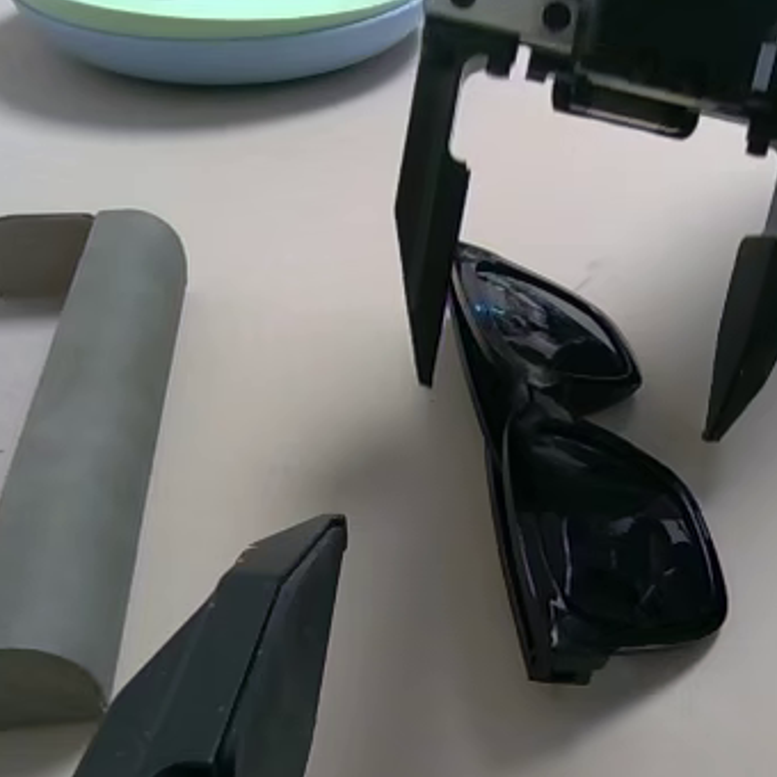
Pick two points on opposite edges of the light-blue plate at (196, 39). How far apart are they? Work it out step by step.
Real span ≈ 14.9 cm
Edge pixels: (49, 40), (403, 38)
Span in pixels = √((403 - 49)² + (40 - 38)²) = 354 px
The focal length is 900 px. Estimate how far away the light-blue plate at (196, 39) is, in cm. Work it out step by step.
Depth = focal length · real span / span in pixels = 900 · 14.9 / 354 = 37.9 cm
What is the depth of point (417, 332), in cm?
23.3
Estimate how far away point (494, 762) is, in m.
0.184
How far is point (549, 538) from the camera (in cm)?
19.2
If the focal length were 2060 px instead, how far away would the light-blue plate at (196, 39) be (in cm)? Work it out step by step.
Depth = focal length · real span / span in pixels = 2060 · 14.9 / 354 = 86.7 cm
